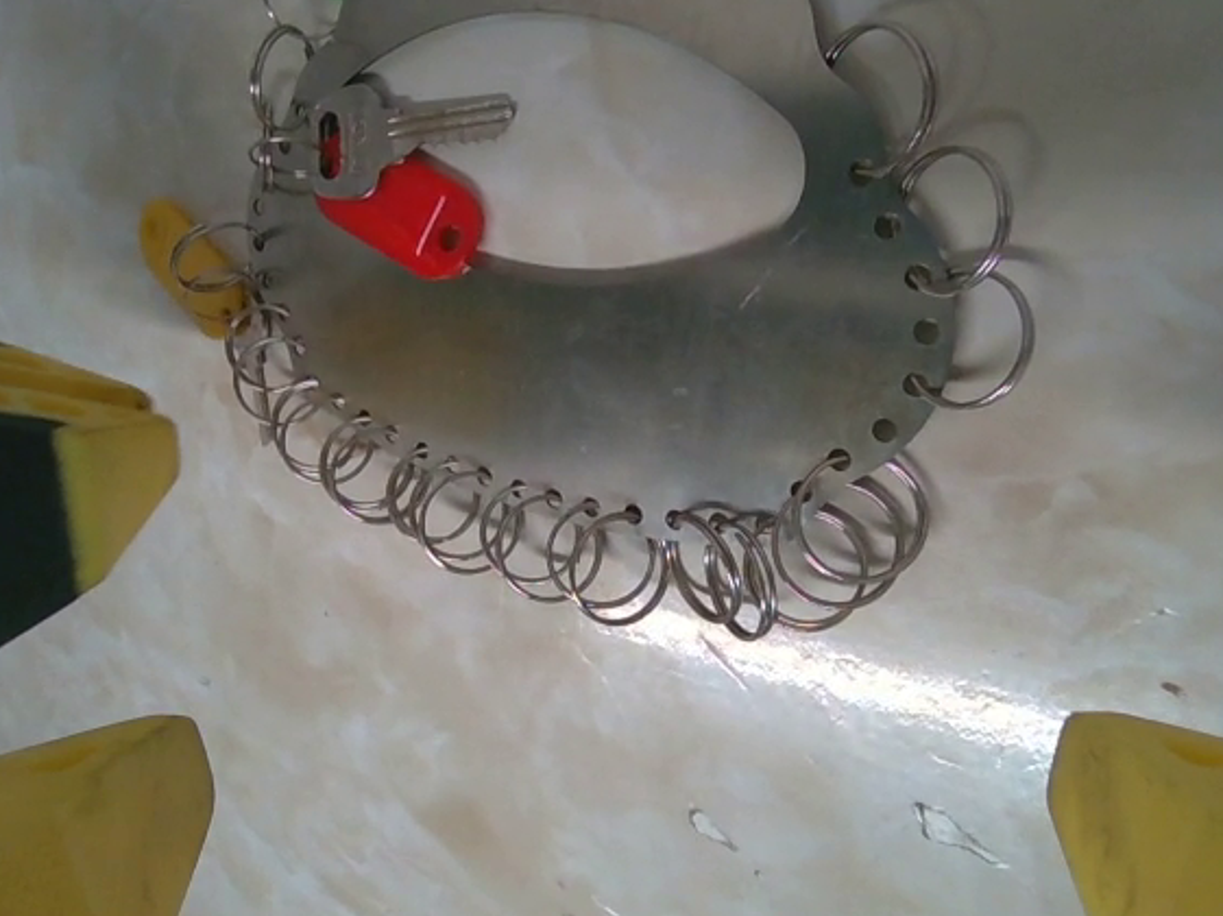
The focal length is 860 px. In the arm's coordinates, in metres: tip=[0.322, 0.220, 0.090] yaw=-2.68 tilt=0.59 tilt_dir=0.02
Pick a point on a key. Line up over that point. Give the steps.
Key: at (367, 134)
Going straight down, the gripper lands at: (846, 546)
Gap right in the image ~ -0.109 m
Gap up in the image ~ 0.079 m
Image right, in the arm's axes = (cos(yaw), sin(yaw)) = (cos(-2.68), sin(-2.68)) = (-0.895, -0.445)
Image up, in the arm's axes = (-sin(yaw), cos(yaw)) = (0.445, -0.895)
Move = gap right * image right + gap up * image up = -0.109 * (-0.895, -0.445) + 0.079 * (0.445, -0.895) = (0.133, -0.022) m
New position = tip + move = (0.322, 0.220) + (0.133, -0.022) = (0.455, 0.198) m
Distance to move = sqrt(0.133**2 + (-0.022)**2) = 0.135 m
Lined up before the move (within 0.02 m)? 0.135 >= 0.02, so no
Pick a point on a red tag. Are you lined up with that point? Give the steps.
Red tag: at (424, 217)
Going straight down, the gripper lands at: (846, 546)
Gap right in the image ~ -0.094 m
Gap up in the image ~ 0.061 m
Image right, in the arm's axes = (cos(yaw), sin(yaw)) = (cos(-2.68), sin(-2.68)) = (-0.895, -0.445)
Image up, in the arm's axes = (-sin(yaw), cos(yaw)) = (0.445, -0.895)
Move = gap right * image right + gap up * image up = -0.094 * (-0.895, -0.445) + 0.061 * (0.445, -0.895) = (0.111, -0.013) m
New position = tip + move = (0.322, 0.220) + (0.111, -0.013) = (0.433, 0.207) m
Distance to move = sqrt(0.111**2 + (-0.013)**2) = 0.112 m
Lined up (within 0.02 m)? 0.112 >= 0.02, so no
